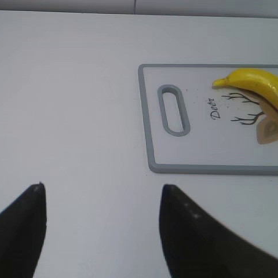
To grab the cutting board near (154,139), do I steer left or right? Right.
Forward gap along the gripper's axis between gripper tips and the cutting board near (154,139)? 0.282 m.
